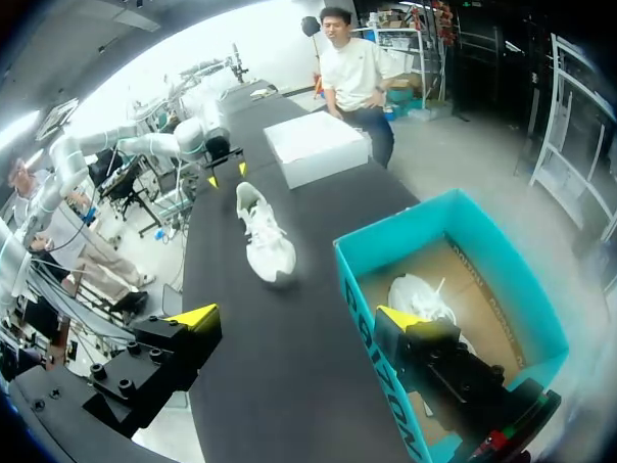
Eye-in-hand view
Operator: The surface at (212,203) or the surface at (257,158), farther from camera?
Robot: The surface at (257,158).
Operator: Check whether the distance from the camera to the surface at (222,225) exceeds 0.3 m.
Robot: Yes.
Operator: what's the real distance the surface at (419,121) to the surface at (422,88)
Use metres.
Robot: 0.612 m.
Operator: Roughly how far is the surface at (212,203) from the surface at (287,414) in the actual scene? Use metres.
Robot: 0.710 m.
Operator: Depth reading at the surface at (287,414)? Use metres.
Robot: 0.285 m.
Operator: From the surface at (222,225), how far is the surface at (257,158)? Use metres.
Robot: 0.390 m.
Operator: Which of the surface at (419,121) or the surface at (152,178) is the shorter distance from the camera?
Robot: The surface at (419,121).
